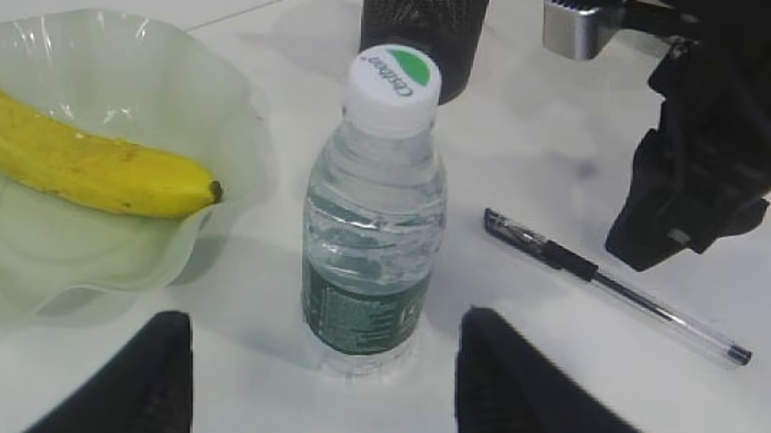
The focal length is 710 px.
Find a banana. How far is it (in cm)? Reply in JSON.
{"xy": [107, 174], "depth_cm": 38.3}
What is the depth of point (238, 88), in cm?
41.1
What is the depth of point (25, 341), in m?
0.36
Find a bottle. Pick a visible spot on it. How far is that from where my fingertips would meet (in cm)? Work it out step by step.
Where the fingertips would meet: pixel (325, 361), depth ≈ 12.0 cm
Bottle: pixel (376, 200), depth ≈ 26.0 cm
Ahead = object depth − fingertip depth = 26.0 − 12.0 = 14.0 cm
Right of the fingertips ≈ 2.1 cm
Down from the fingertips ≈ -2.2 cm
Straight-line distance = √(ahead² + right² + down²) = √(14.0² + 2.1² + (-2.2)²) = 14.3 cm
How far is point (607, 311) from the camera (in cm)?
38.2
